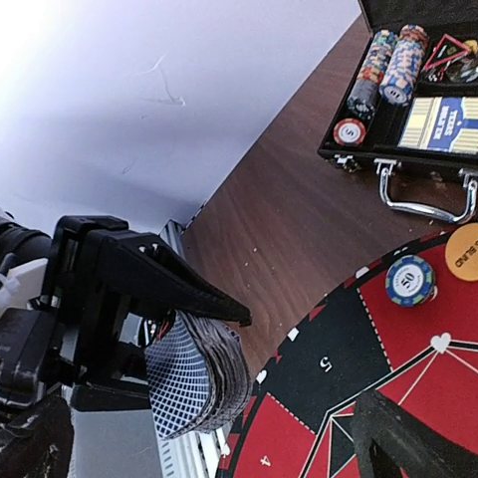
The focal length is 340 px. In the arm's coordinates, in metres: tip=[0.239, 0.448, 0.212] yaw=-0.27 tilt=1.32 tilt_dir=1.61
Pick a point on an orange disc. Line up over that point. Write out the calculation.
Orange disc: pixel (473, 248)
Spot straight below the gripper: (422, 430)
Error right in the picture ≈ 0.091 m
Error up in the picture ≈ 0.111 m
Picture right, in the arm's axes = (cos(yaw), sin(yaw)) = (cos(-0.27), sin(-0.27)) = (0.964, -0.267)
Picture up, in the arm's axes = (-sin(yaw), cos(yaw)) = (0.267, 0.964)
Move = error right * picture right + error up * picture up = 0.091 * (0.964, -0.267) + 0.111 * (0.267, 0.964) = (0.117, 0.083) m
Goal = tip + move = (0.239, 0.448) + (0.117, 0.083) = (0.356, 0.531) m
Length of the move = sqrt(0.117^2 + 0.083^2) = 0.143 m
Already lined up (within 0.02 m)? 0.143 >= 0.02, so no
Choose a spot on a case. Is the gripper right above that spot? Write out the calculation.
Case: pixel (384, 153)
Spot straight below the gripper: (422, 430)
Error right in the picture ≈ 0.071 m (measured in the arm's xy plane; from this camera angle, the point appears left of the landing spot)
Error up in the picture ≈ 0.232 m
Picture right, in the arm's axes = (cos(yaw), sin(yaw)) = (cos(-0.27), sin(-0.27)) = (0.964, -0.267)
Picture up, in the arm's axes = (-sin(yaw), cos(yaw)) = (0.267, 0.964)
Move = error right * picture right + error up * picture up = 0.071 * (0.964, -0.267) + 0.232 * (0.267, 0.964) = (0.130, 0.205) m
Goal = tip + move = (0.239, 0.448) + (0.130, 0.205) = (0.369, 0.653) m
Length of the move = sqrt(0.130^2 + 0.205^2) = 0.243 m
Lined up (within 0.02 m)? 0.243 >= 0.02, so no
